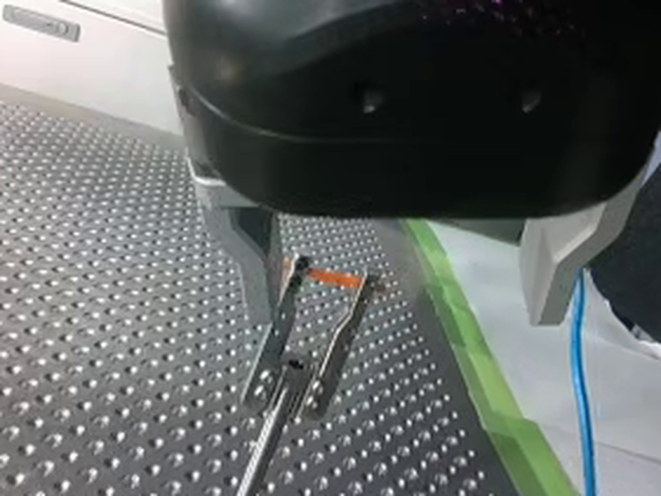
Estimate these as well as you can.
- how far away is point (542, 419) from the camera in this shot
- 53.6 cm
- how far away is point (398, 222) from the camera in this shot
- 84.8 cm
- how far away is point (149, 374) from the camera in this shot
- 42.6 cm
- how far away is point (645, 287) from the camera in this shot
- 87.6 cm
